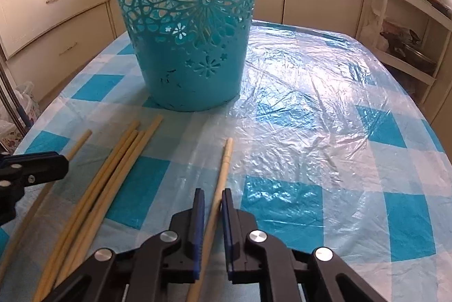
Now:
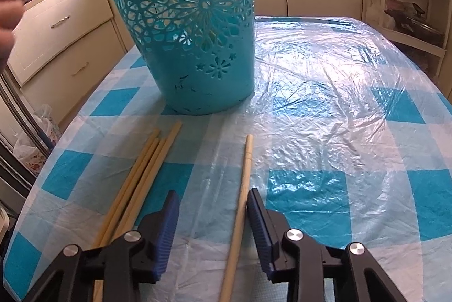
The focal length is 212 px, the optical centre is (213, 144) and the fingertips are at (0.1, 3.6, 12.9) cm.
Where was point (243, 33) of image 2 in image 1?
[238, 35]
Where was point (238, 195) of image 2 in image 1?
[213, 198]
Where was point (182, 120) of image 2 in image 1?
[163, 114]
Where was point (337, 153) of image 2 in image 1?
[316, 167]
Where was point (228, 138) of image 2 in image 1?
[207, 139]
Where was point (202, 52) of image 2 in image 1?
[194, 48]
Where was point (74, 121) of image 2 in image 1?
[54, 102]
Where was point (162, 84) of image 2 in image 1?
[148, 75]
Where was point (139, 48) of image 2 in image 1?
[130, 35]
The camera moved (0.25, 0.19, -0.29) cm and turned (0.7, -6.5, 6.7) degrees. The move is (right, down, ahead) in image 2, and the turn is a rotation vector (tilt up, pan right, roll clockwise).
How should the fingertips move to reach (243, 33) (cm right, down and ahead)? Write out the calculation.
Match in image 1: (238, 35)
Lens distortion: too large to triangulate
Depth by eye ~ 15.0 cm
Right of the camera ~ 2.4 cm
Down from the camera ~ -8.8 cm
From the fingertips = (right, down, depth) - fingertips = (2.4, -8.8, 15.0) - (0.1, 3.6, 12.9) = (2.3, -12.4, 2.1) cm
Between the fingers? no
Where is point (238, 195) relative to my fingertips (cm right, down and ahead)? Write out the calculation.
Match in image 1: (213, 198)
Lens distortion: small
With the camera's turn undone = (213, 198) rotated by (-0.7, 6.5, -6.7) degrees = (244, 199)
Disparity in x = 244 - 238 = 6 px, too small to triangulate
Depth by eye ~ 13.3 cm
Right of the camera = (x - centre x) * depth / focal length = (238 - 213) * 13.3 / 212 = 1.6 cm
Down from the camera = (y - centre y) * depth / focal length = (195 - 144) * 13.3 / 212 = 3.2 cm
From the fingertips = (right, down, depth) - fingertips = (1.6, 3.2, 13.3) - (0.1, 3.6, 12.9) = (1.5, -0.4, 0.4) cm
Between the fingers? yes
